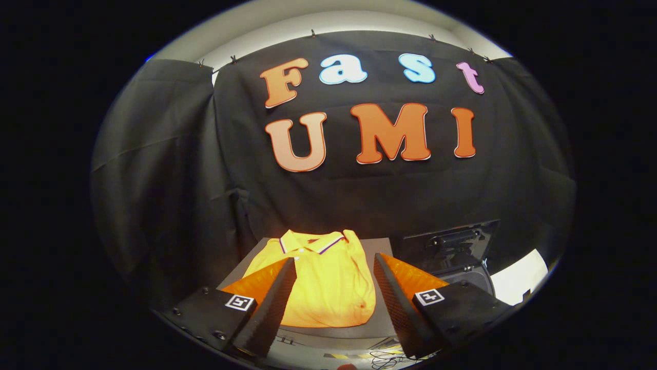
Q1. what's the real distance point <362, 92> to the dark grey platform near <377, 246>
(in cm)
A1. They're about 74 cm apart.

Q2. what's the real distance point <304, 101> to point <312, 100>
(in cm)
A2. They're about 4 cm apart.

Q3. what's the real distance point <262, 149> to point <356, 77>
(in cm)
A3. They're about 66 cm apart.

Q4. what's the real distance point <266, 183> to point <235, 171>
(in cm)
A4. They're about 22 cm apart.

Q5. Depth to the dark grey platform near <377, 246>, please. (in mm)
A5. Maybe 380 mm.

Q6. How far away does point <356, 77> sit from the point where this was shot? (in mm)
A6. 632 mm from the camera.

